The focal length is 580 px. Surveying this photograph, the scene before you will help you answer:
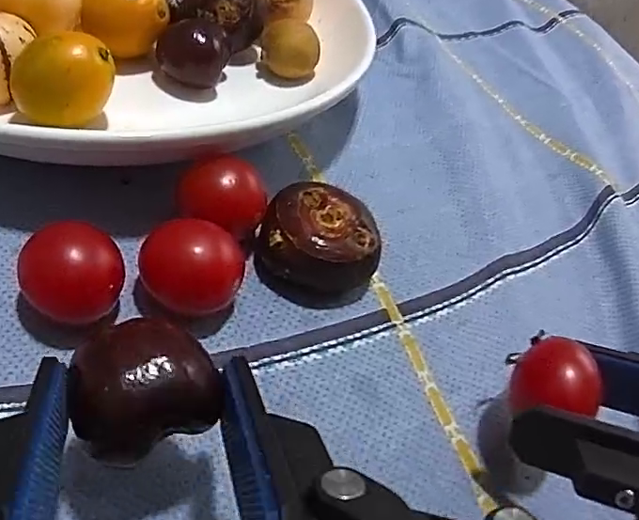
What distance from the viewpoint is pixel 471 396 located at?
18.6 cm

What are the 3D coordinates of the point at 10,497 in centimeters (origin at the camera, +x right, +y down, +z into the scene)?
(-4.2, 3.6, 7.0)

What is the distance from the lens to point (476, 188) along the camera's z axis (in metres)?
0.26

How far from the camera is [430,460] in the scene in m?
0.17

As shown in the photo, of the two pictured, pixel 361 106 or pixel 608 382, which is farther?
pixel 361 106

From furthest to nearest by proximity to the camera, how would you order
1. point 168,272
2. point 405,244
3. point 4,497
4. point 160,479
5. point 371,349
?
point 405,244 → point 371,349 → point 168,272 → point 160,479 → point 4,497

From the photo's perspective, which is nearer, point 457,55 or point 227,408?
point 227,408

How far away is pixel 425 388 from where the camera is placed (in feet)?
0.60

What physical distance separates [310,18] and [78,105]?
6.27 inches

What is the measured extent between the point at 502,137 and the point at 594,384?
0.568 ft

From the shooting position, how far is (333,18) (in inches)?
11.36

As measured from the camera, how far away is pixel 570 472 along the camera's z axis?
136mm

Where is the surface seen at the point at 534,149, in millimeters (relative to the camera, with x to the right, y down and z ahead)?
(120, -57, 298)

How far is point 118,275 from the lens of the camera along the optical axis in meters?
0.16

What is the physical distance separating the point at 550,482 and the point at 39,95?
8.57 inches

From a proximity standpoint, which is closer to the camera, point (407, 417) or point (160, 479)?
point (160, 479)

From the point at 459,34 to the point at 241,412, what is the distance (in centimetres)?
34.7

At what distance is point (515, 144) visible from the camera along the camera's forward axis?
0.30 metres

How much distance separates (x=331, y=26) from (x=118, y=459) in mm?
244

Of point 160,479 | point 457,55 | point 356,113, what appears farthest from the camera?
point 457,55

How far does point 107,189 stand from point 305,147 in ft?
0.29

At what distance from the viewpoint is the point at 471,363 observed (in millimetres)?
195

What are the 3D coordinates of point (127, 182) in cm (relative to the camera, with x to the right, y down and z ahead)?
(-7.0, -2.9, 20.4)
